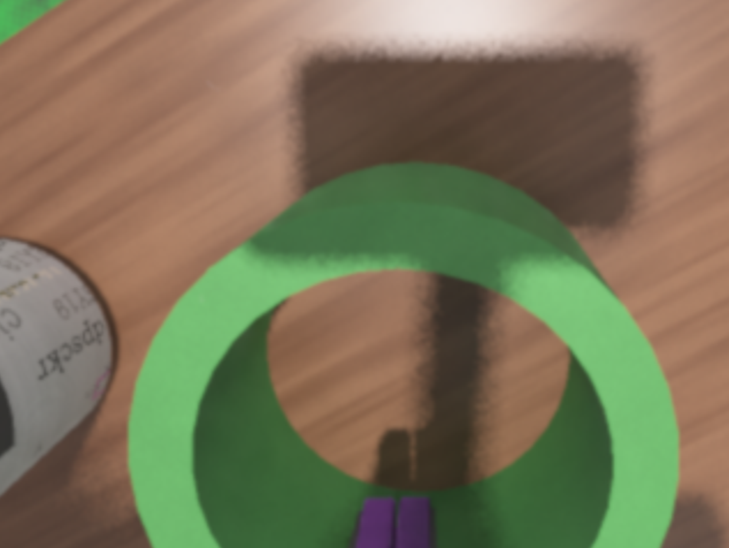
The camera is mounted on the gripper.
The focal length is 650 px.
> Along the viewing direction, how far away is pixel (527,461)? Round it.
17cm
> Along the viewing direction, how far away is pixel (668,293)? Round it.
15cm
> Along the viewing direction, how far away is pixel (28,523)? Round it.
20cm
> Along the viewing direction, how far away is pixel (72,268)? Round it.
17cm
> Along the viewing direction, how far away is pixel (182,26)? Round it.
15cm
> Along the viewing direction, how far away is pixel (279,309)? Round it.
17cm
